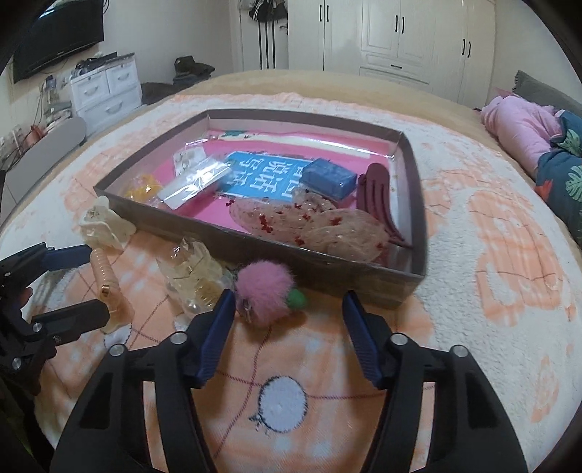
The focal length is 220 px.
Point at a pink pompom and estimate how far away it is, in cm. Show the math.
Pixel: (265, 283)
Endpoints: (259, 327), (267, 261)
Size in pixels = sqrt((267 - 259)^2 + (327 - 261)^2) = 66 px
Physical size ≈ 3.4 cm
Distance = focal length * physical size / size in pixels = 220 * 3.4 / 66 = 11.3 cm
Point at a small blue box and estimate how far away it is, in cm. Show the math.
Pixel: (322, 176)
Endpoints: (303, 167), (353, 191)
Size in pixels = sqrt((353 - 303)^2 + (191 - 167)^2) = 55 px
Physical size ≈ 4.6 cm
Distance = focal length * physical size / size in pixels = 220 * 4.6 / 55 = 18.4 cm
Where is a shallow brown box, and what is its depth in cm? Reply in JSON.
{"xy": [382, 286], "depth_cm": 11.2}
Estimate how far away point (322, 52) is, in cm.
175.9
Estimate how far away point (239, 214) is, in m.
0.124
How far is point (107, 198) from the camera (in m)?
0.155
